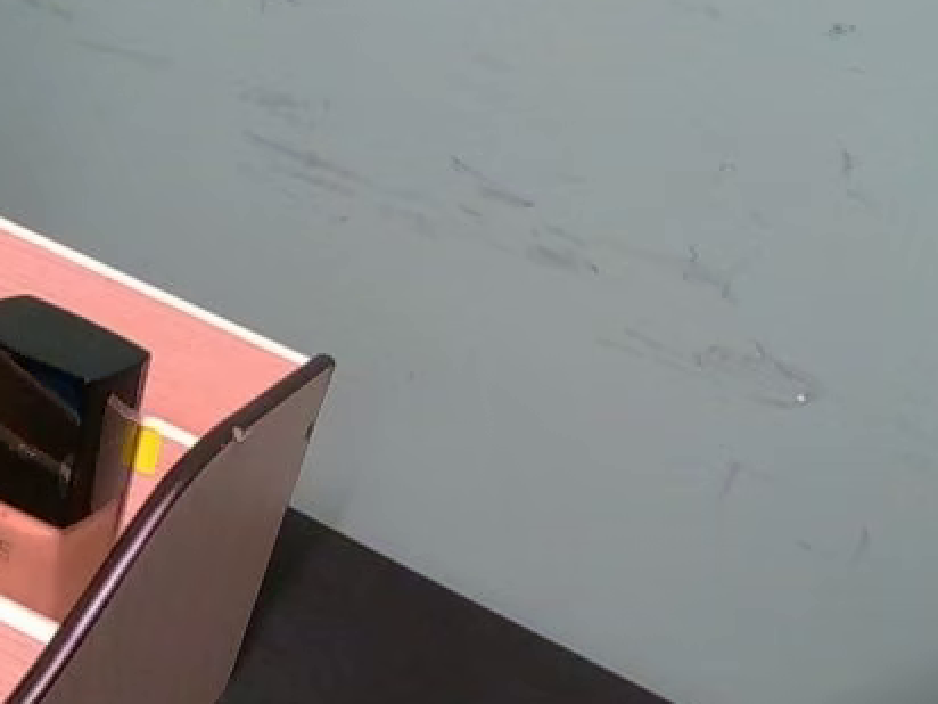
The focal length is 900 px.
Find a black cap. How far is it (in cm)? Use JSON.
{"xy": [44, 383], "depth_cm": 19.5}
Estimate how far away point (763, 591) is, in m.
0.413
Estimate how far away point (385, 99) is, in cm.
38.6
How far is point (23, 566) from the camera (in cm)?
21.5
